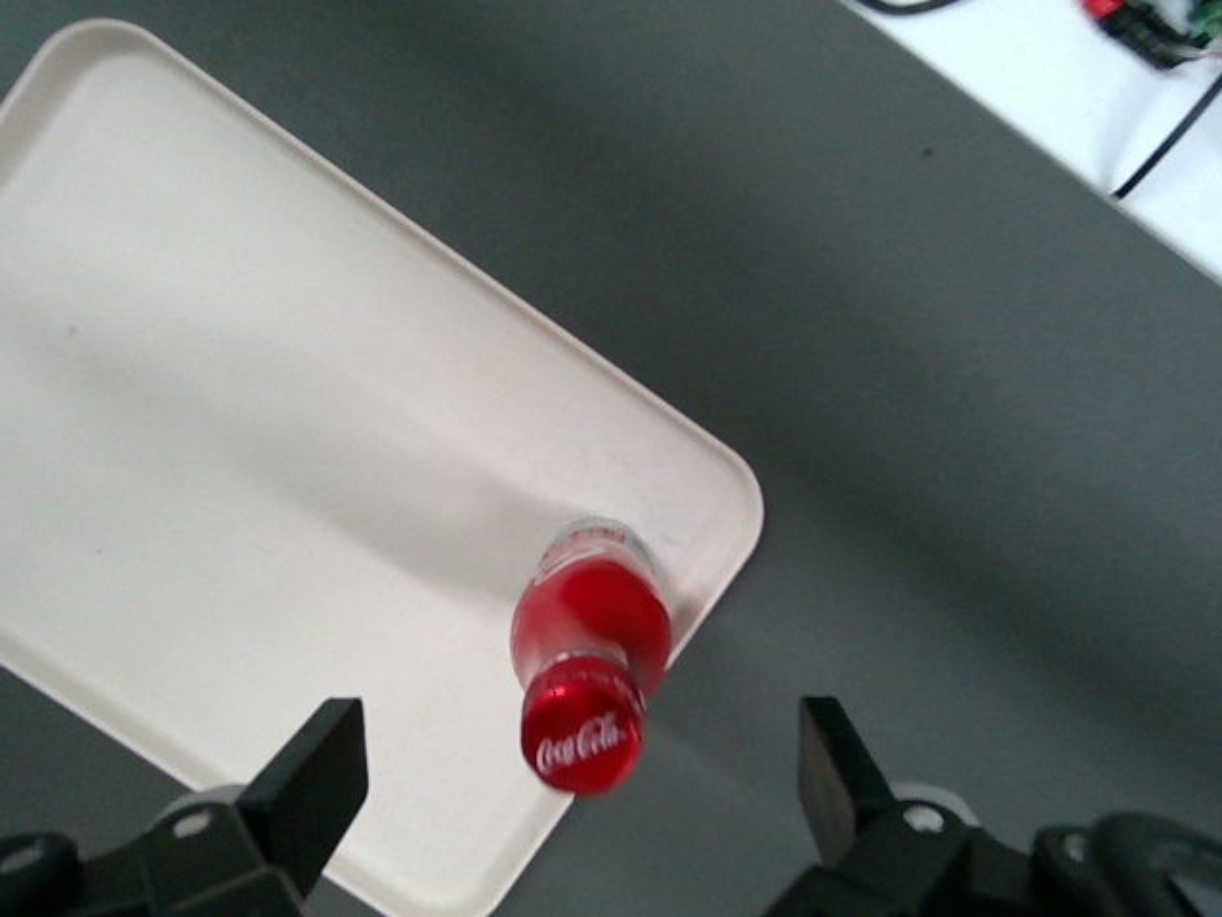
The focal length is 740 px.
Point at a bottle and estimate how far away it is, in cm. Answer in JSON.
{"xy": [592, 621], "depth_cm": 21.3}
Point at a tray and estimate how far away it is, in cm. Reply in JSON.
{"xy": [298, 447], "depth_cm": 33.6}
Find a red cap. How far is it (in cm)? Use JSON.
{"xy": [583, 711], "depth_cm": 16.8}
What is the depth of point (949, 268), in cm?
34.9
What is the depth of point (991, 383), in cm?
35.3
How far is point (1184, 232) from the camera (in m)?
0.361
